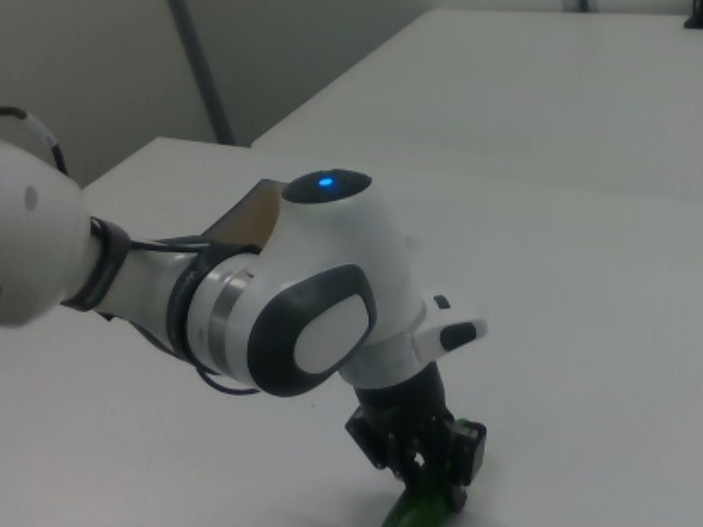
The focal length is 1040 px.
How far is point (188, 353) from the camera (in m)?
0.79
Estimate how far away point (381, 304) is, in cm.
81.4
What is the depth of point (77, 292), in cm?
72.6
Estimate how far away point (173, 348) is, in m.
0.80
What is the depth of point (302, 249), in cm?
75.8
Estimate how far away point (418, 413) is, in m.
0.88
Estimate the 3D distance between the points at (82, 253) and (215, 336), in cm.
16.5
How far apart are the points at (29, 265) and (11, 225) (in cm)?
2.5
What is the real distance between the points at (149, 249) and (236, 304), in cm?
8.9
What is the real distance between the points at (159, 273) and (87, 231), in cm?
18.1
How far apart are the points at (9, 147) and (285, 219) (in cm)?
22.6
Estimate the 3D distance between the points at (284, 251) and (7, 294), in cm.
22.2
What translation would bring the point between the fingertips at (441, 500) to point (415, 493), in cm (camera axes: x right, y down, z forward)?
-2.4, -0.7, -0.3
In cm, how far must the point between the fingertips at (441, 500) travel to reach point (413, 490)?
2.9
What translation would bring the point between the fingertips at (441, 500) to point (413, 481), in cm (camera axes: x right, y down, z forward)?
-2.5, -2.0, -0.7
